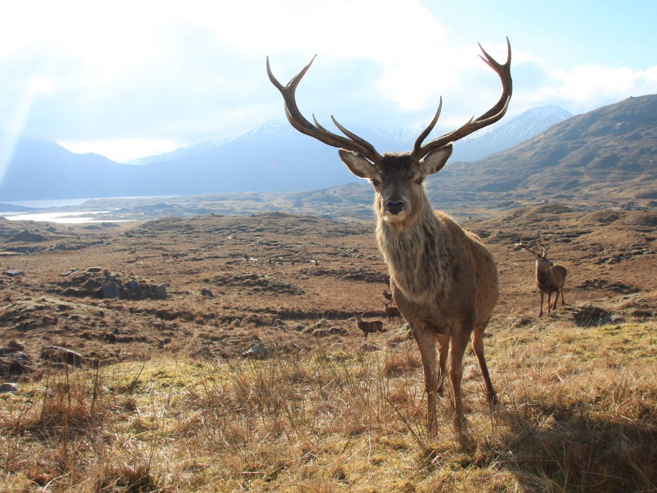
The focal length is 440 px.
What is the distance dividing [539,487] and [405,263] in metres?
2.57

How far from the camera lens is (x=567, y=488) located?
2.96 m

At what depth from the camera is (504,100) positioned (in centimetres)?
611

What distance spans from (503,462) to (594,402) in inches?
54.1

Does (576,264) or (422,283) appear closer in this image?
(422,283)

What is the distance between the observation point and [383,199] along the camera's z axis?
4.98 m

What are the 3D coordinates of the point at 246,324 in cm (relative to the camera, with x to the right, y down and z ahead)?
(-320, 305, 1704)

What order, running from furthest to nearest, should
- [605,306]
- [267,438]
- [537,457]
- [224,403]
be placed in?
1. [605,306]
2. [224,403]
3. [267,438]
4. [537,457]

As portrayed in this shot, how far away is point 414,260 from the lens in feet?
16.5

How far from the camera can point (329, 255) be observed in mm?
46614

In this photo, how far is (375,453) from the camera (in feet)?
12.2

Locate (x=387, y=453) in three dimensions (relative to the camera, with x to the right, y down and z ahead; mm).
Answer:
(487, 1721, 3696)

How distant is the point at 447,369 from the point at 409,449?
220 cm

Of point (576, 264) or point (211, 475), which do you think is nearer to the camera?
point (211, 475)

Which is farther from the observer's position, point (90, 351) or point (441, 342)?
point (90, 351)

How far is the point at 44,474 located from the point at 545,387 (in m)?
4.65

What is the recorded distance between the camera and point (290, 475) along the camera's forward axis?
3394 mm

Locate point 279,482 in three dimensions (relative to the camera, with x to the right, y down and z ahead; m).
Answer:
(-0.37, 1.78, 3.32)

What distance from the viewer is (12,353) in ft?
29.0

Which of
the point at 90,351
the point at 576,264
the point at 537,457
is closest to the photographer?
the point at 537,457

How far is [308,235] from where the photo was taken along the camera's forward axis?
69.7 meters

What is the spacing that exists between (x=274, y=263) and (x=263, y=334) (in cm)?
2604

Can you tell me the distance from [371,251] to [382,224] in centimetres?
4368
